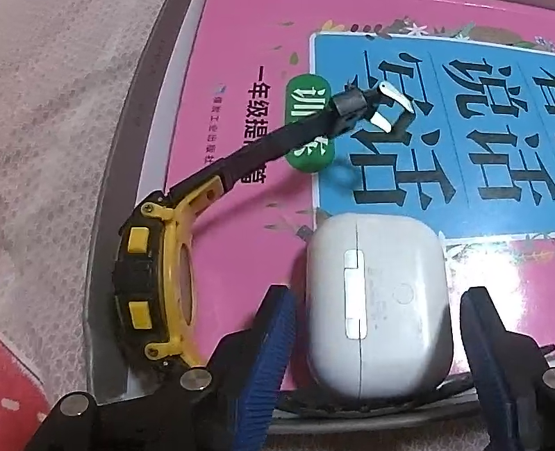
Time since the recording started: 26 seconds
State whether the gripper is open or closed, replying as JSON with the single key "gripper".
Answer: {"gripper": "open"}
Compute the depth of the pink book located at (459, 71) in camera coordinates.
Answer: 18 cm
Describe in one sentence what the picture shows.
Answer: A robot gripper's dark fingers sit on either side of a rounded white case, with a yellow-and-black watch nearby and a pink and blue surface printed with Chinese characters beneath them.
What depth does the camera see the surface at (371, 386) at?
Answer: 11 cm
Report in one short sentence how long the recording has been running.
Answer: The recording has been running for 26 seconds.
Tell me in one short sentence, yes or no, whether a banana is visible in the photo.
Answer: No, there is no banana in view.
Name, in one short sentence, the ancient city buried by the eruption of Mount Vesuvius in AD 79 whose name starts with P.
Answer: The city was Pompeii.
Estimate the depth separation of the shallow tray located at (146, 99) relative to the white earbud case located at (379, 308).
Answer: 4 cm
